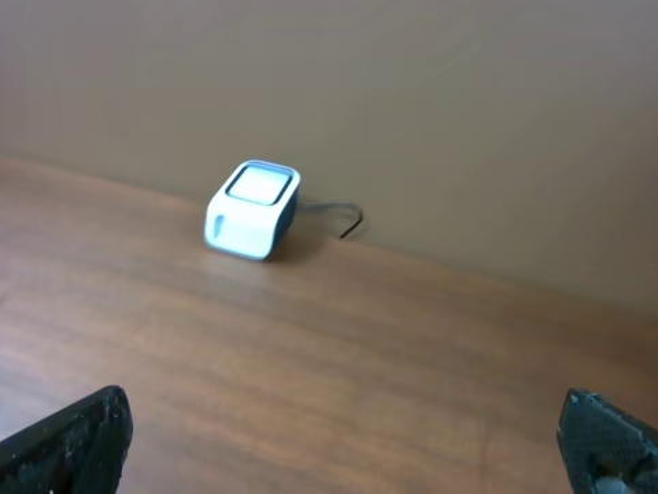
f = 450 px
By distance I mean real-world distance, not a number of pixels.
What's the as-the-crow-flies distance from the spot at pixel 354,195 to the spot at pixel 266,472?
It comes to 42.0 centimeters.
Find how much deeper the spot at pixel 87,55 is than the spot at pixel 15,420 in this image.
Approximately 36.8 centimeters.
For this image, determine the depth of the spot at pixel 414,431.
I'd say 34.6 centimeters.
